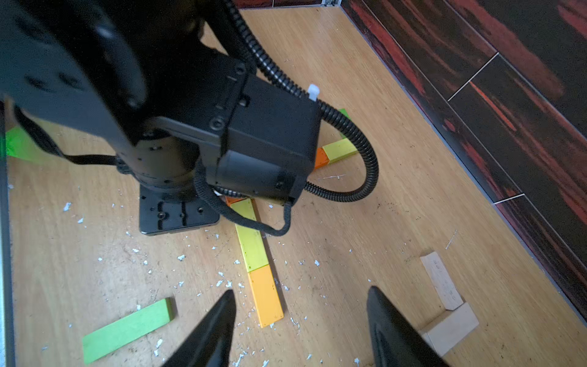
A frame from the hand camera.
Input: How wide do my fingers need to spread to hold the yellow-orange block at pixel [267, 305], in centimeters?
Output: 2.8
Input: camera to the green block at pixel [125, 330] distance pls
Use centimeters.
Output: 21.5
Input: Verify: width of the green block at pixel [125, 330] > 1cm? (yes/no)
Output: yes
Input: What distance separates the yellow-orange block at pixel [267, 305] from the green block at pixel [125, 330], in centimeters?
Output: 15.0
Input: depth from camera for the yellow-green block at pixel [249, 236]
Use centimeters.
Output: 27.9
